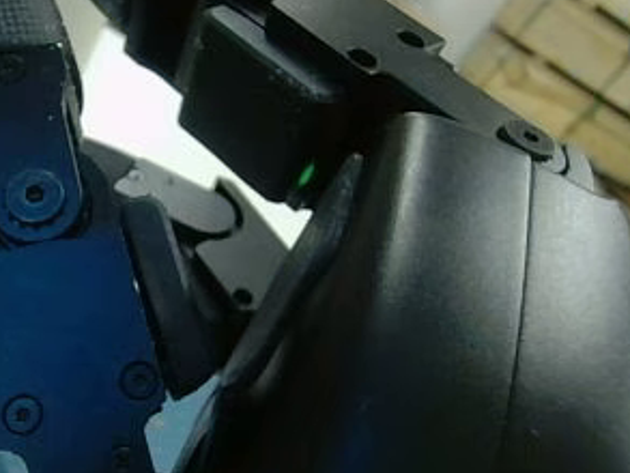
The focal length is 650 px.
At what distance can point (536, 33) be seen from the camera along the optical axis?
110.83 inches

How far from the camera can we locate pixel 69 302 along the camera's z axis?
0.235 feet

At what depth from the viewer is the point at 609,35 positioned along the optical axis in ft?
9.153

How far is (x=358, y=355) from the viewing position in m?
0.059

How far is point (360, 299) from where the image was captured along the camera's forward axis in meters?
0.062

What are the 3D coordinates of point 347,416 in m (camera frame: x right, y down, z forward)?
(0.003, 0.015, 0.056)

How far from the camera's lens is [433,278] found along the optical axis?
0.064 meters

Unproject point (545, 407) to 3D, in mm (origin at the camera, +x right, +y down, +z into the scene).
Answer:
(20, 15, 62)

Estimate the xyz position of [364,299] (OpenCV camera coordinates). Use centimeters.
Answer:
(0.4, 0.6, 6.2)

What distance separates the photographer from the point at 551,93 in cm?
286.7

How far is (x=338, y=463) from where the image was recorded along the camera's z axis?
0.179 ft

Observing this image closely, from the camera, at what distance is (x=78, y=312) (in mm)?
72
